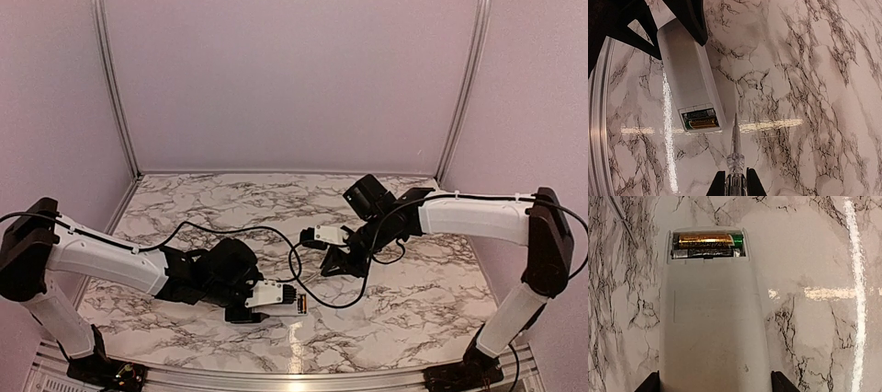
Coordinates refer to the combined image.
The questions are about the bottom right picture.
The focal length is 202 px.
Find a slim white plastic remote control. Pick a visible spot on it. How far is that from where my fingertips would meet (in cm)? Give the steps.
Where the fingertips would meet: at (716, 383), depth: about 9.3 cm
Slim white plastic remote control: at (711, 328), depth: about 9.2 cm
Forward = object depth - fingertip depth = 9.2 - 9.3 = -0.1 cm
Right of the fingertips: about -0.3 cm
Down from the fingertips: about -3.0 cm
Total distance = sqrt(forward^2 + right^2 + down^2) = sqrt((-0.1)^2 + (-0.3)^2 + (-3.0)^2) = 3.0 cm
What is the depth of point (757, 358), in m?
0.085
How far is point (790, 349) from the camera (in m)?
0.121
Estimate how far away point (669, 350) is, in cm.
8.7
